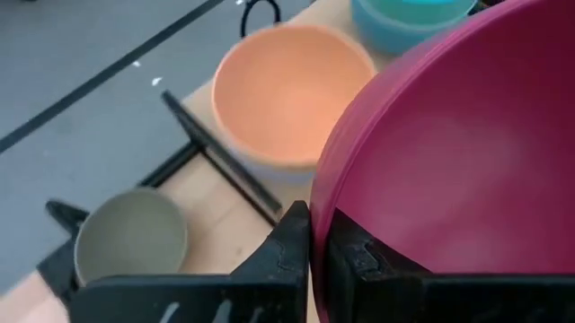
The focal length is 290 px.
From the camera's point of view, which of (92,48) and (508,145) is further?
(92,48)

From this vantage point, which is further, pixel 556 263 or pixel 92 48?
pixel 92 48

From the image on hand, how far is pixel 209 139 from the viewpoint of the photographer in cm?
33.4

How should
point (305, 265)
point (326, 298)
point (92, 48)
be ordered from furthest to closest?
1. point (92, 48)
2. point (326, 298)
3. point (305, 265)

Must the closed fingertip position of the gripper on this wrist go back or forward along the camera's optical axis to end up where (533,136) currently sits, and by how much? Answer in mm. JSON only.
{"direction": "forward", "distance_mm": 21}

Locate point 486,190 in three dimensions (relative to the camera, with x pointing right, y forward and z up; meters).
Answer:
(0.095, 0.139, -0.013)

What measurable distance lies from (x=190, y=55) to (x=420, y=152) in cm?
173.6

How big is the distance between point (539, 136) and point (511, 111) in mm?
21

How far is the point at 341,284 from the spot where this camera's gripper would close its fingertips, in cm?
3.9

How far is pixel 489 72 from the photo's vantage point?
0.369 ft

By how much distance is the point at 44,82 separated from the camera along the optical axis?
5.070 ft

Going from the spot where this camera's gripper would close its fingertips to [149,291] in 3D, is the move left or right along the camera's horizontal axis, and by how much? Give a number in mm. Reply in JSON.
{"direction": "left", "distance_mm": 27}

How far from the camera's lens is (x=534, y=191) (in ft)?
0.453

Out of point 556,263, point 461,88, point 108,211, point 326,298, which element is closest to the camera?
point 326,298

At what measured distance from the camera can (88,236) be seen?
0.403m

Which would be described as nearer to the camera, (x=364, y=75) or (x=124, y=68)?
(x=364, y=75)

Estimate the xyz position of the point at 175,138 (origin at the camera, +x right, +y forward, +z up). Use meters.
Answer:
(-0.572, 1.454, 0.129)

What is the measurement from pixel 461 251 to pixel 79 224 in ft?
1.730

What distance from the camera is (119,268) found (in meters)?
0.421

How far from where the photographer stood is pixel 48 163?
139.4 centimetres

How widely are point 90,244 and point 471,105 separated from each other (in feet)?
1.557

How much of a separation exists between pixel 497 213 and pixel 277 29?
24.2cm

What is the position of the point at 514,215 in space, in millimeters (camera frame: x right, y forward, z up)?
(109, 140, -25)

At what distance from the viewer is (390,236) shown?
13.0cm

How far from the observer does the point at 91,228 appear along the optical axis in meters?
0.405

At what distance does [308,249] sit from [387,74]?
58 mm

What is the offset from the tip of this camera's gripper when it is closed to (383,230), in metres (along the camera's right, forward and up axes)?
(0.031, 0.018, -0.010)
